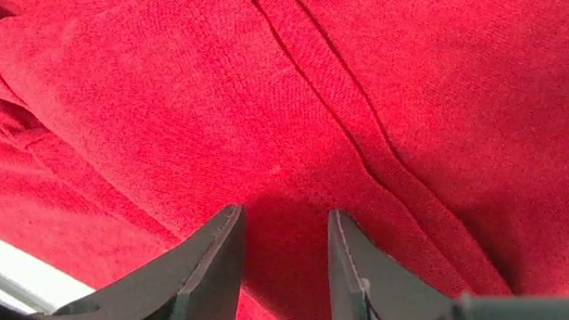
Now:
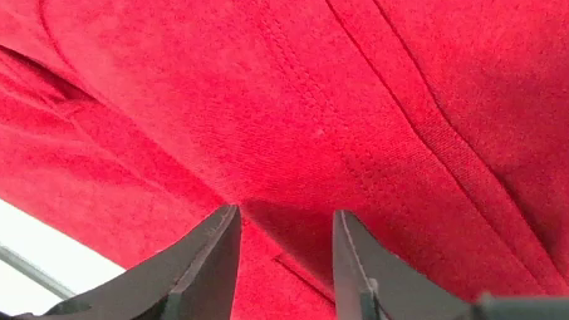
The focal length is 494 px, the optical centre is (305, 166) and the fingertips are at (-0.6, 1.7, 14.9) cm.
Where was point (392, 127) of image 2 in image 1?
[347, 165]
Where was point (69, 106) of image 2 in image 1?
[27, 136]
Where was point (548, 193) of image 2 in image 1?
[504, 233]
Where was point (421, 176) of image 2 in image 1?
[379, 214]
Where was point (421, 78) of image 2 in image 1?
[373, 117]
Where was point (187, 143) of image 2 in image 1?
[142, 182]
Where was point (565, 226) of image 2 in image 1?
[523, 264]
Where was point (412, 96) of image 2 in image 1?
[365, 134]
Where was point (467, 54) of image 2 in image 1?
[416, 93]
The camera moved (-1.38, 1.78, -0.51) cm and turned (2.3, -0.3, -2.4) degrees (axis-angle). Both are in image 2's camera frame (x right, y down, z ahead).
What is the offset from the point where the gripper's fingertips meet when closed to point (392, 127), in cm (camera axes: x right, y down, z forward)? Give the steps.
In image 1: (347, 165)
Lens distortion: small
Corrected for the turn = (347, 165) rotated by (-2.3, 0.3, 2.4) degrees = (349, 187)
Shift in y = 187 - 127 = 60 px
Pixels from centre = 187 - 166 = 21 px
Depth = (focal length × move down - pixels from centre × move ahead) / shift = (494 × 1.78 - 21 × (-0.51)) / 60 = (879.32 - (-10.71)) / 60 = 890.03 / 60 = 14.8 cm
Right of the camera = (x - centre x) × depth / focal length = (392 - 305) × 14.8 / 494 = 2.6 cm
Down from the camera = (y - centre y) × depth / focal length = (127 - 166) × 14.8 / 494 = -1.2 cm
From the fingertips = (right, down, depth) - fingertips = (2.6, -1.2, 14.8) - (-0.6, 1.7, 14.9) = (3.2, -2.9, -0.1) cm
Would the fingertips close on that exact spot? no
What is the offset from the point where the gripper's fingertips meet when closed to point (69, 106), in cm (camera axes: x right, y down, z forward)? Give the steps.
In image 1: (27, 136)
Lens distortion: small
Corrected for the turn = (27, 136) rotated by (-2.3, 0.3, 2.4) degrees = (32, 144)
Shift in y = 144 - 106 = 38 px
Pixels from centre = 144 - 166 = -22 px
Depth = (focal length × move down - pixels from centre × move ahead) / shift = (494 × 1.78 - (-22) × (-0.51)) / 38 = (879.32 - 11.22) / 38 = 868.1 / 38 = 22.8 cm
Right of the camera = (x - centre x) × depth / focal length = (69 - 305) × 22.8 / 494 = -10.9 cm
Down from the camera = (y - centre y) × depth / focal length = (106 - 166) × 22.8 / 494 = -2.8 cm
From the fingertips = (right, down, depth) - fingertips = (-10.9, -2.8, 22.8) - (-0.6, 1.7, 14.9) = (-10.3, -4.5, 7.9) cm
Would the fingertips close on that exact spot? no
